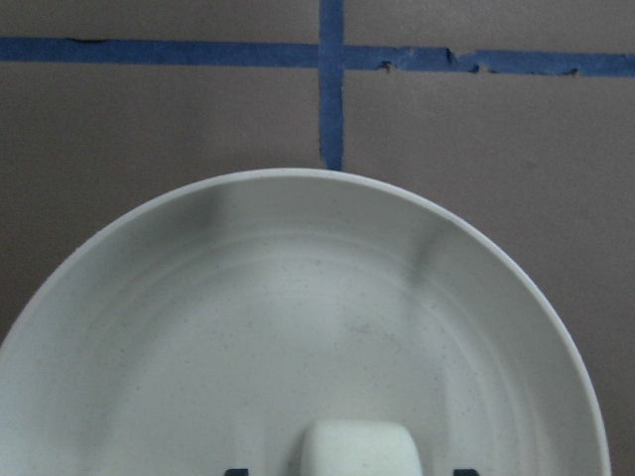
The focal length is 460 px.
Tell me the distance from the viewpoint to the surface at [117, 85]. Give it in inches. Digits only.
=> 7.1
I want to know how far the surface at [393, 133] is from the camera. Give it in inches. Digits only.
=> 7.2
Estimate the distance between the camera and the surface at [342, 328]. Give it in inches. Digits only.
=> 6.8
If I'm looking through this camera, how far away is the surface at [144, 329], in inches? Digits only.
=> 6.6
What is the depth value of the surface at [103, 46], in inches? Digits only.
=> 7.1
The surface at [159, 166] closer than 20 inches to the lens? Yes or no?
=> Yes
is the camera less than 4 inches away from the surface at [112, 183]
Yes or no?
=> No
